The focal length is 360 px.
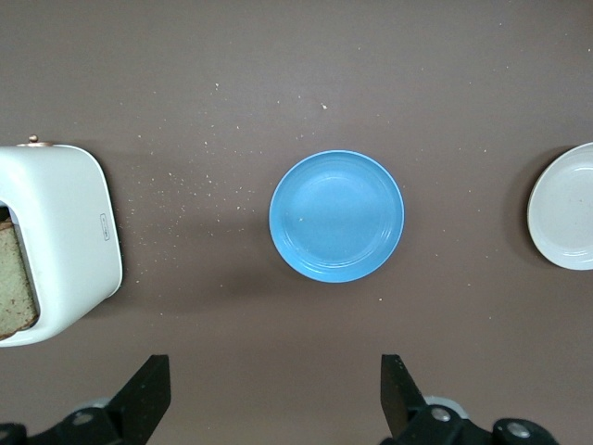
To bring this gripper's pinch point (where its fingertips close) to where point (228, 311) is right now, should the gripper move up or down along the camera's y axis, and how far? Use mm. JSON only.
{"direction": "down", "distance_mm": 75}

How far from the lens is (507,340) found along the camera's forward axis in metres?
0.606

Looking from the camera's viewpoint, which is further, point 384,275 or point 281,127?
point 384,275

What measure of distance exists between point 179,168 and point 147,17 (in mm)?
205

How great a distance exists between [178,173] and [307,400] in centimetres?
43.2

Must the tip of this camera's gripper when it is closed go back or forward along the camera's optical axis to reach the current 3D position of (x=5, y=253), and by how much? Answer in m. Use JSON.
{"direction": "forward", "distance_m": 0.198}

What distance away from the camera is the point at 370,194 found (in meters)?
0.533

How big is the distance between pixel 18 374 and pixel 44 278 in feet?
1.072

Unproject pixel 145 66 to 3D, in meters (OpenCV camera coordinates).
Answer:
(-0.213, -0.222, 0.495)

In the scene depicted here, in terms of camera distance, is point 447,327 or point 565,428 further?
point 565,428

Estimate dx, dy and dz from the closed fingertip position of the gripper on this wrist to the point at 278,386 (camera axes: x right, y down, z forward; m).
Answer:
(-0.026, 0.210, 0.444)

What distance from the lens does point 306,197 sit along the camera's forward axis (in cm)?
53.5

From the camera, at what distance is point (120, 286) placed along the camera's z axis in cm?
55.9

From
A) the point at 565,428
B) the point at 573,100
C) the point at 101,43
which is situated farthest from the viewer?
the point at 565,428

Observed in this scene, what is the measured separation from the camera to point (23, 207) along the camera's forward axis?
37.1cm

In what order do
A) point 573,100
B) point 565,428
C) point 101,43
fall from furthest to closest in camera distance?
point 565,428, point 573,100, point 101,43

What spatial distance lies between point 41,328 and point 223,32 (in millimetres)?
433

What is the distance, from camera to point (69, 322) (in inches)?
16.52

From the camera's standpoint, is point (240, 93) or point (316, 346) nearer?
point (240, 93)

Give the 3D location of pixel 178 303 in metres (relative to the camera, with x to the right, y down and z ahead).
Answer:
(-0.193, 0.123, 0.570)

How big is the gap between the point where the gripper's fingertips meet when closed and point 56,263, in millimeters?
347

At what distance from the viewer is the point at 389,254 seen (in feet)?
1.767

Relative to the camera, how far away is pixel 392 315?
0.589m

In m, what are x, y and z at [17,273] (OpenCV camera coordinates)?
(-0.300, 0.050, 0.377)

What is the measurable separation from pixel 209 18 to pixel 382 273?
0.449m

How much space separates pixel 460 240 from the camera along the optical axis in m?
0.565

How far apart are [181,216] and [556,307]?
2.066ft
